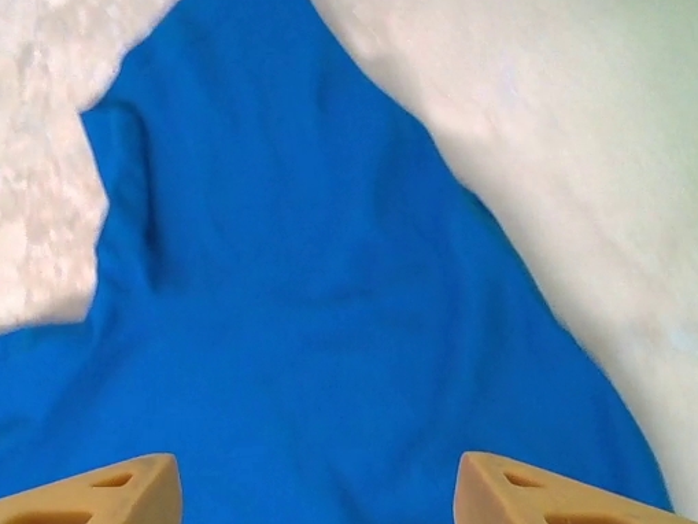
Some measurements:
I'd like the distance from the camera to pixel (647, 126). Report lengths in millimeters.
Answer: 235
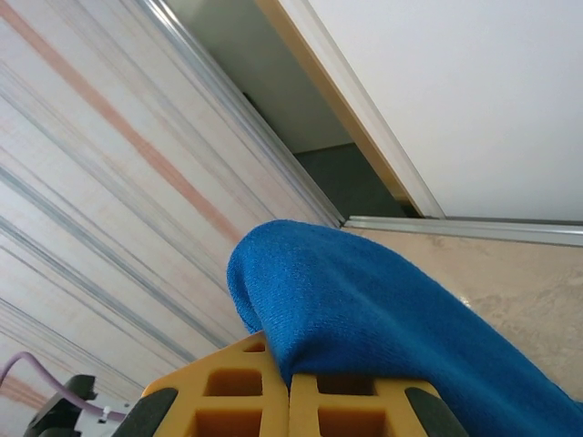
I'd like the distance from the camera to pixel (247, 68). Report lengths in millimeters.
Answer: 3412
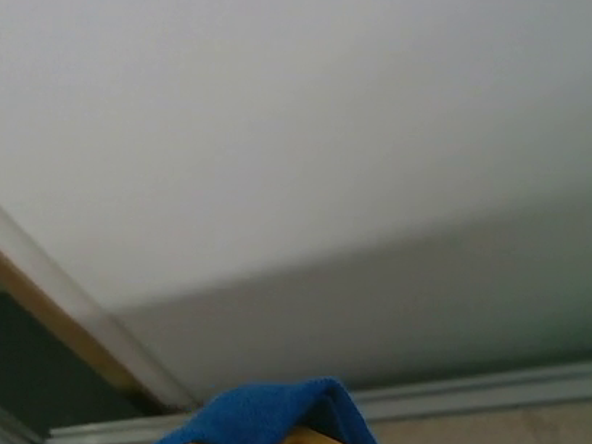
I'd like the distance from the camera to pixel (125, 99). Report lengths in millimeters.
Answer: 546
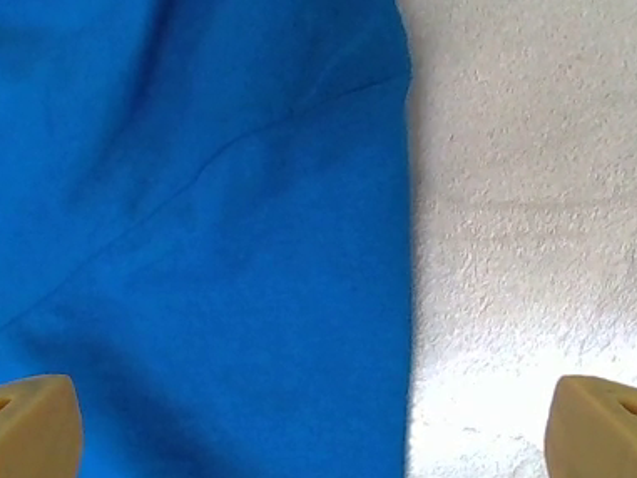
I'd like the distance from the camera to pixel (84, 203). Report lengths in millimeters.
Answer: 171
